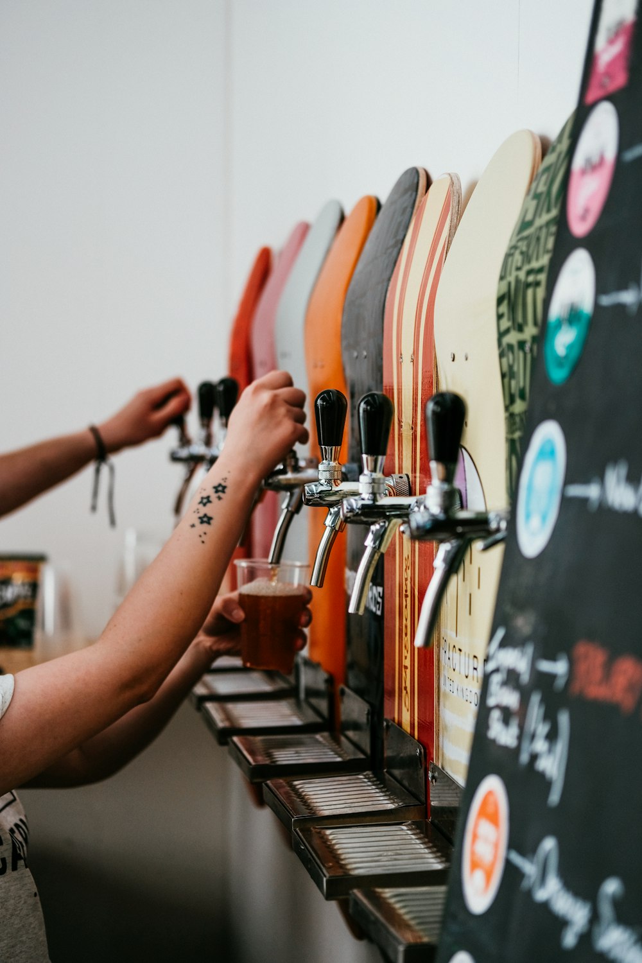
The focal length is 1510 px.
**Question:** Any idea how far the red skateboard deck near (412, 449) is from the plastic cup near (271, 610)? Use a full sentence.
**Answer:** As the crow flies, the red skateboard deck near (412, 449) to the plastic cup near (271, 610) is 1.2 ft.

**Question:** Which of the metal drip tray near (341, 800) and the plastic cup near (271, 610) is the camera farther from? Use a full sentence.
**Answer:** In terms of distance to the camera, between the metal drip tray near (341, 800) and the plastic cup near (271, 610) the larger belongs to the plastic cup.

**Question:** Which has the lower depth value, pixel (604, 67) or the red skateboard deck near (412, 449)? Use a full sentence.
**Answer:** Of pixel (604, 67) and the red skateboard deck near (412, 449), the one in front from the camera's view is pixel (604, 67).

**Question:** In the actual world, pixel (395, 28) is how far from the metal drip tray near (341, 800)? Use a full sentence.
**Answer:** Between pixel (395, 28) and the metal drip tray near (341, 800), the distance is 3.4 ft.

